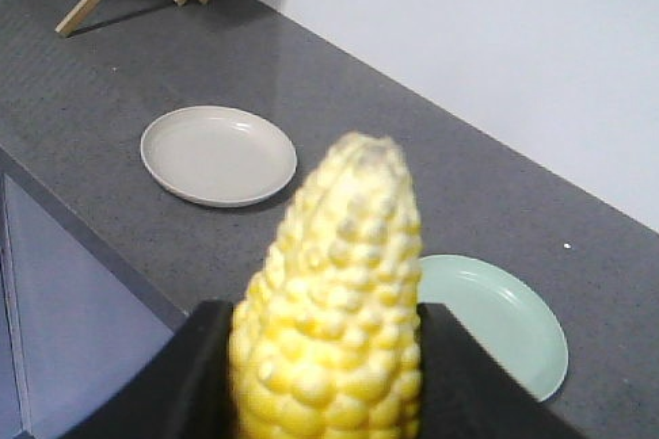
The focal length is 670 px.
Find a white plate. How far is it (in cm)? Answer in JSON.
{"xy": [224, 157], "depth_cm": 88.4}
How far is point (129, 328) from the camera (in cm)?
80.5
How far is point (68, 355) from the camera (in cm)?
97.7
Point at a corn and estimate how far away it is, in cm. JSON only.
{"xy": [323, 344], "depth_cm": 10.0}
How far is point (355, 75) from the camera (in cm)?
113.4
